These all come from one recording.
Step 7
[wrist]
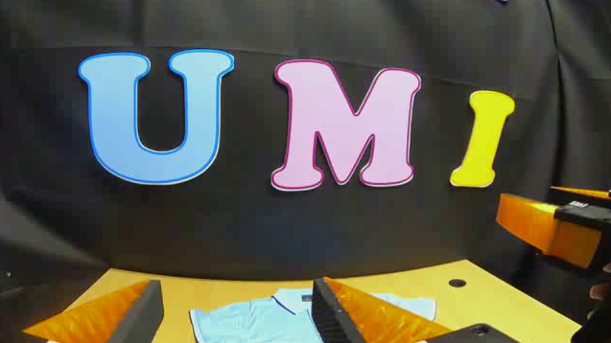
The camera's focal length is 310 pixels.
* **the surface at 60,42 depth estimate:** 0.456 m.
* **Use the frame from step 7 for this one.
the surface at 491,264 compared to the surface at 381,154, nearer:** The surface at 381,154.
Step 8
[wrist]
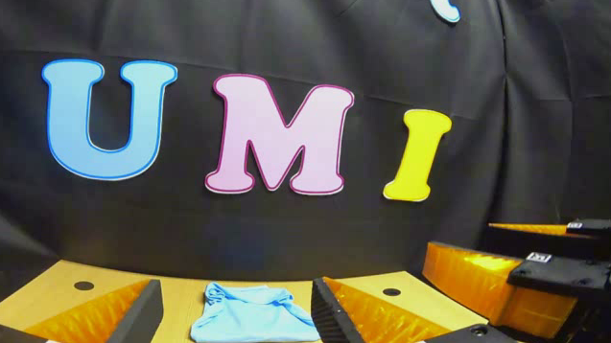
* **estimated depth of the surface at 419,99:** 0.821 m.
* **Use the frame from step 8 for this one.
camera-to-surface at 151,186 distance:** 0.638 m.
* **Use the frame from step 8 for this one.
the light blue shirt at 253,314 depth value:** 0.634 m.
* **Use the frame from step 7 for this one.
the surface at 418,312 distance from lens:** 0.624 m.
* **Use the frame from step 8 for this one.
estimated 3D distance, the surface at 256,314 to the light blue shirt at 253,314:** 0.007 m.
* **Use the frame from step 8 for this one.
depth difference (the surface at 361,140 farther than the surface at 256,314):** 0.158 m.
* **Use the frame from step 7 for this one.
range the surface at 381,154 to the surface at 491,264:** 0.666 m.
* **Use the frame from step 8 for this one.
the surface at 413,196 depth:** 0.884 m.
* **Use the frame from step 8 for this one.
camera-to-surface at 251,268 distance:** 0.799 m.
